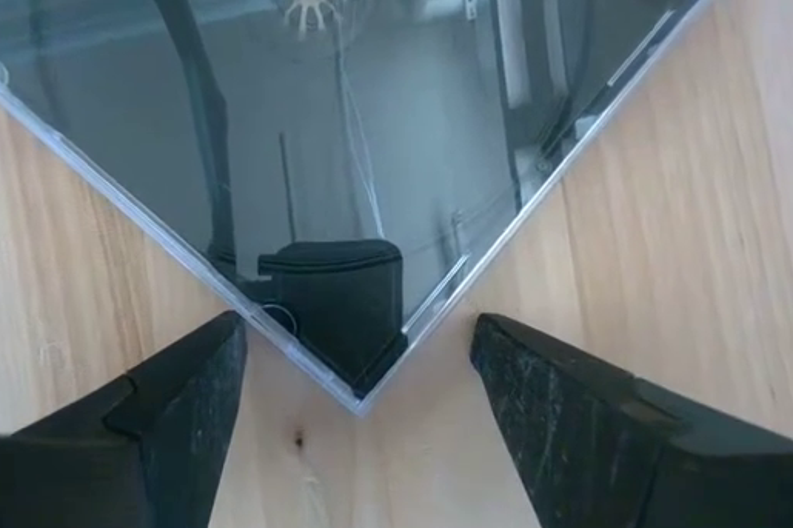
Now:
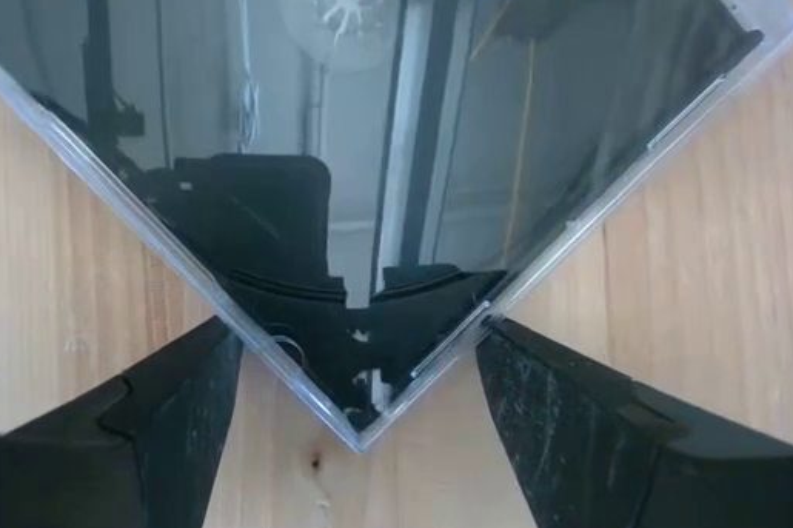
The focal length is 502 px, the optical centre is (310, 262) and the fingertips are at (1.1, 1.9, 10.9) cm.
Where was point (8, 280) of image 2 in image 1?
out of view
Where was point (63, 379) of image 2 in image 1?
[41, 387]
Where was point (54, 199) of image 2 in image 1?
[10, 204]
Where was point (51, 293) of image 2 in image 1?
[19, 303]
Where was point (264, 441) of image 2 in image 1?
[245, 423]
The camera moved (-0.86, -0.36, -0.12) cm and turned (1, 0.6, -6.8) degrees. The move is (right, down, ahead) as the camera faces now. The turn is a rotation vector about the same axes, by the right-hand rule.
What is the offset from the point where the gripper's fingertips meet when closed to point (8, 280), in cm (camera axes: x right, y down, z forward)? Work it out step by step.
In image 1: out of view, so can't triangulate
Depth by eye ≈ 10.8 cm
Right of the camera = (x - centre x) * depth / focal length = (8 - 310) * 10.8 / 502 = -6.5 cm
Down from the camera = (y - centre y) * depth / focal length = (280 - 262) * 10.8 / 502 = 0.4 cm
Offset = (right, down, depth) - fingertips = (-6.5, 0.4, 10.8) - (1.1, 1.9, 10.9) = (-7.6, -1.5, -0.1) cm
Would closing now pinch that exact spot? no
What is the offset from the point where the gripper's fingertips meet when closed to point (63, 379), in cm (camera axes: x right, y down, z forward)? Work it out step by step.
In image 1: (41, 387)
Lens distortion: small
Without the rotation = (41, 387) rotated by (-1, -0.6, 6.8) degrees = (20, 364)
Parallax in x = 20 - 63 = -43 px
Pixels from centre = 20 - 310 = -290 px
Depth = (focal length * move right - pixels from centre * move ahead) / parallax = (502 * (-0.86) - (-290) * (-0.12)) / (-43) = (-431.72 - 34.8) / (-43) = -466.52 / (-43) = 10.8 cm
Right of the camera = (x - centre x) * depth / focal length = (63 - 310) * 10.8 / 502 = -5.3 cm
Down from the camera = (y - centre y) * depth / focal length = (379 - 262) * 10.8 / 502 = 2.5 cm
Offset = (right, down, depth) - fingertips = (-5.3, 2.5, 10.8) - (1.1, 1.9, 10.9) = (-6.4, 0.6, -0.1) cm
Would closing now pinch that exact spot? no
